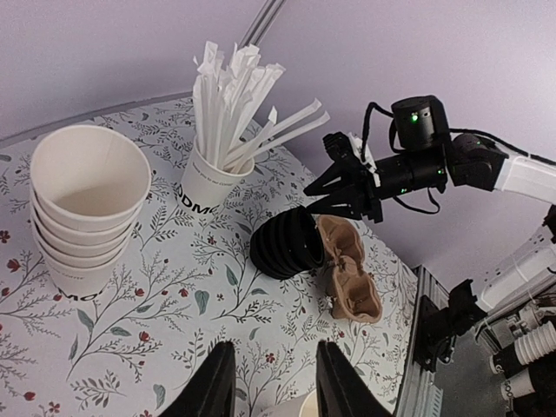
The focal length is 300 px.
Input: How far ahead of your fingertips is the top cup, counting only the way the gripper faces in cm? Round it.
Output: The top cup: 14 cm.
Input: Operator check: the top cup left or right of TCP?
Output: That's left.
